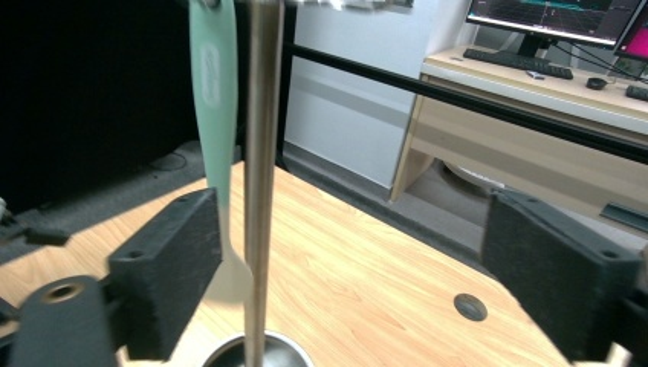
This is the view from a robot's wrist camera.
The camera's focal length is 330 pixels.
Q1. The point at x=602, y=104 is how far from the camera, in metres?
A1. Approx. 1.104m.

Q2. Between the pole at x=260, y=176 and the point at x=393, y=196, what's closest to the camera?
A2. The pole at x=260, y=176.

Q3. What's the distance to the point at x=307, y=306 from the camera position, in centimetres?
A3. Approx. 47.0cm.

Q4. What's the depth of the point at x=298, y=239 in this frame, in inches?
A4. Approx. 22.9in.

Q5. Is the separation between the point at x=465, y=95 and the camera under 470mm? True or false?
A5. False.

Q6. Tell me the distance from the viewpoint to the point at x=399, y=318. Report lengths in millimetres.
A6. Approx. 469mm.

